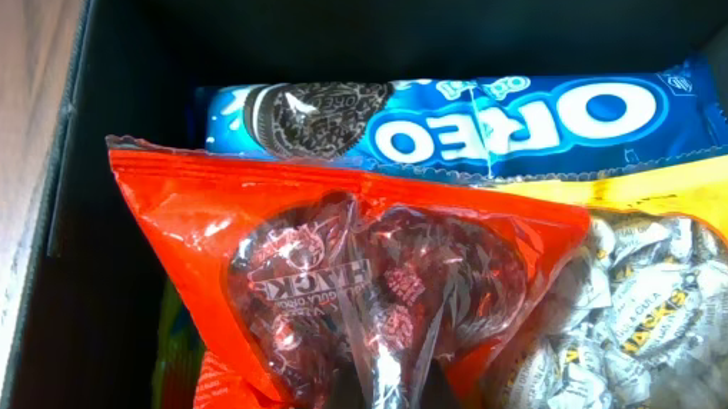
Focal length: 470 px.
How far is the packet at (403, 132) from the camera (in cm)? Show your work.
Physical size ≈ 15.6 cm
Opposite edges: (206, 145), (721, 113)
Apparent size = √((721 - 206)² + (145 - 113)²) = 516 px
Depth = focal length × physical size / apparent size = 470 × 15.6 / 516 = 14.2 cm
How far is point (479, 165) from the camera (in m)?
0.136
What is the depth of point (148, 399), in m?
0.128
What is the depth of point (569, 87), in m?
0.140
